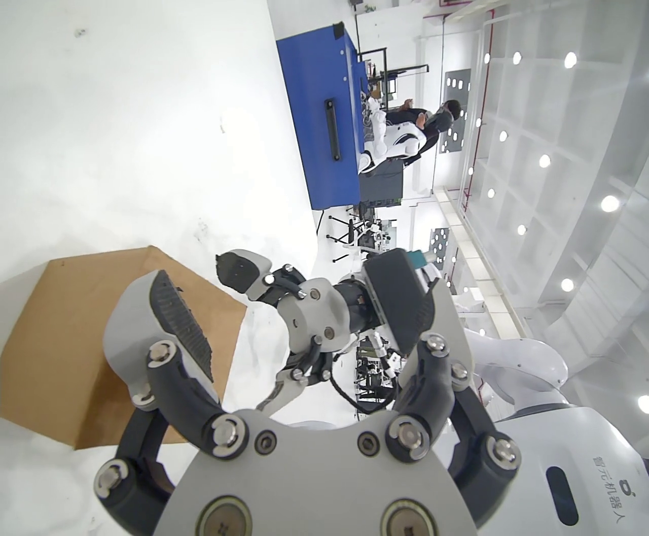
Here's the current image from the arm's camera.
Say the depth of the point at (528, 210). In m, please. approx. 5.10 meters
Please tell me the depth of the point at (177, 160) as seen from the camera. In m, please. approx. 0.22 meters
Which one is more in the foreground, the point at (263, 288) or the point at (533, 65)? the point at (263, 288)
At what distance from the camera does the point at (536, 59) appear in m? approx. 4.05 meters
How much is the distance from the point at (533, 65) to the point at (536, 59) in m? approx. 0.12 meters
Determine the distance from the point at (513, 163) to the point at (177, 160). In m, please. approx. 7.16 meters
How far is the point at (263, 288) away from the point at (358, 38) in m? approx. 7.39 meters
